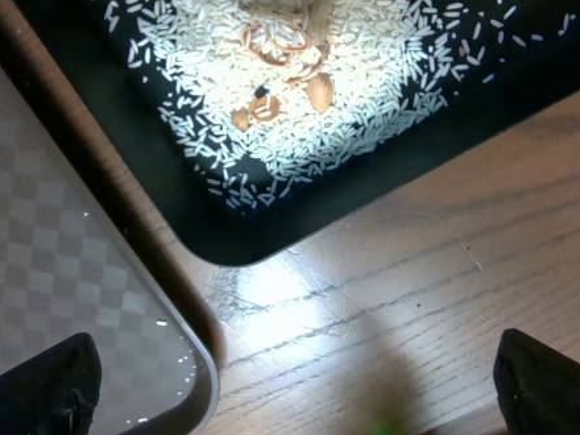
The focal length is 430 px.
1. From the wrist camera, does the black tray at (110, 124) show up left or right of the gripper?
left
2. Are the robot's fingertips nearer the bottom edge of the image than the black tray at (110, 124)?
yes
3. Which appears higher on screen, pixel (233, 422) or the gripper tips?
the gripper tips
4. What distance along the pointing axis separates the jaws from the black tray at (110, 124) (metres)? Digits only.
0.093
